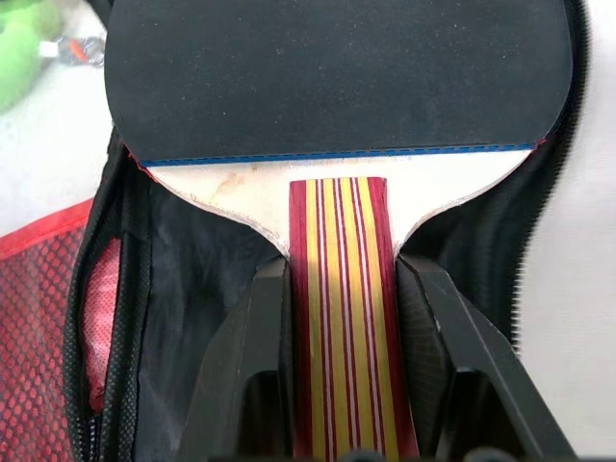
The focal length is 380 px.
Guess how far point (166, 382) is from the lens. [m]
0.133 m
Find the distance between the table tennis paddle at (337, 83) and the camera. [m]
0.112 m
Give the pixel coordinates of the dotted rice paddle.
can't see any dotted rice paddle
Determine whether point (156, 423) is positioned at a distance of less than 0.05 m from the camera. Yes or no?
no
